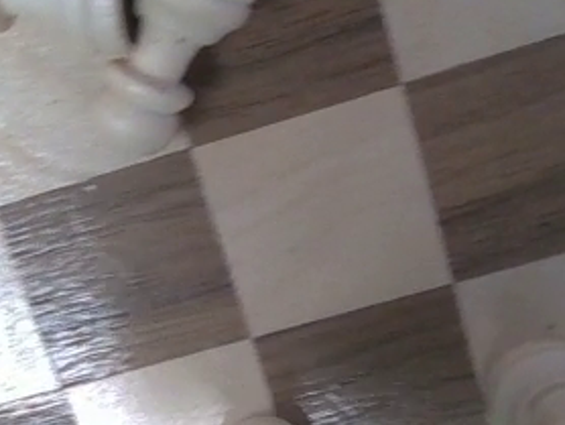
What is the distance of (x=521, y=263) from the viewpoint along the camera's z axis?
11.6 centimetres

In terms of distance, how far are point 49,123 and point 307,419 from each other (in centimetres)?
5.8

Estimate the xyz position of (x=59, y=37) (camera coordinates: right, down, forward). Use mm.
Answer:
(-31, -24, 110)

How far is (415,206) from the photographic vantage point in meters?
0.115

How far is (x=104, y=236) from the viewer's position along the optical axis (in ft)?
0.379

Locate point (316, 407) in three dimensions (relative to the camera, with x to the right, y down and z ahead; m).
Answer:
(0.005, 0.030, 0.120)

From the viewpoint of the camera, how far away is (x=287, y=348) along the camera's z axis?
119 millimetres

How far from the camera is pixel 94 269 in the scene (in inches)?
4.59

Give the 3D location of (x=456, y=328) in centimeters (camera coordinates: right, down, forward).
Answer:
(2.5, 1.7, 11.8)

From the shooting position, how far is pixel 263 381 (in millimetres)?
120

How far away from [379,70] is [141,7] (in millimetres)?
34

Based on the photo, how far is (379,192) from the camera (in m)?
0.114

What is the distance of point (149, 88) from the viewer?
0.331 feet

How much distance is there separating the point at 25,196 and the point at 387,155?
0.172 feet

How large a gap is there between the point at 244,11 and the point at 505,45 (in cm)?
3.6

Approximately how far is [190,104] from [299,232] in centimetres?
2.4

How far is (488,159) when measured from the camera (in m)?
0.113

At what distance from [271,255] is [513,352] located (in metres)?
0.038
